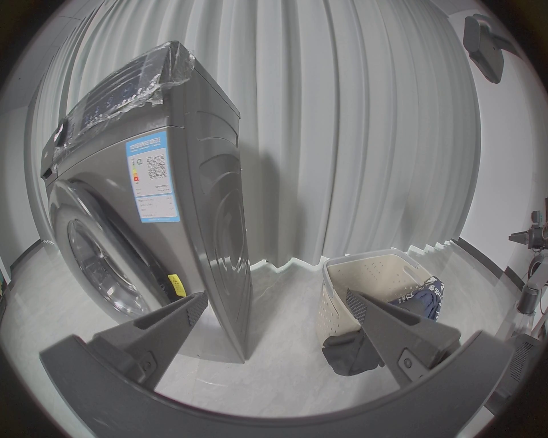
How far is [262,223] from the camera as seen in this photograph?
0.850 metres

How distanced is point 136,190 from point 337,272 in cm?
58.3

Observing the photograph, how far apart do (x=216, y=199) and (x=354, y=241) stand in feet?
3.129

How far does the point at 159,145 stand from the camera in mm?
131

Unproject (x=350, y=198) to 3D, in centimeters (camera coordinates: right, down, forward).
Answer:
(41.8, -11.1, 75.0)

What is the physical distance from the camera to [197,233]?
0.653 ft

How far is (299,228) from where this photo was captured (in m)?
0.885

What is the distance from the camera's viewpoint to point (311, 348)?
1.536 feet

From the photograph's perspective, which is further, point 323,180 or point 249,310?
point 323,180

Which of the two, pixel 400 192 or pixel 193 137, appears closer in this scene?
pixel 193 137

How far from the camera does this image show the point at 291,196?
30.05 inches

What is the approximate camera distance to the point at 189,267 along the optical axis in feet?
0.653

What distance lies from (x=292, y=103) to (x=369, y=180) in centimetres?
59.0

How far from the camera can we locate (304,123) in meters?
0.650

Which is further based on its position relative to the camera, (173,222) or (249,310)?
(249,310)

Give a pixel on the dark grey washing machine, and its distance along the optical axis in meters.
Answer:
(171, 200), 0.157 meters

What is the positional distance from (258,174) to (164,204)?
61.7 cm

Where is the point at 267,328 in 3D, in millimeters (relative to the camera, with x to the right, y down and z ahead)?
(-24, 484, 563)
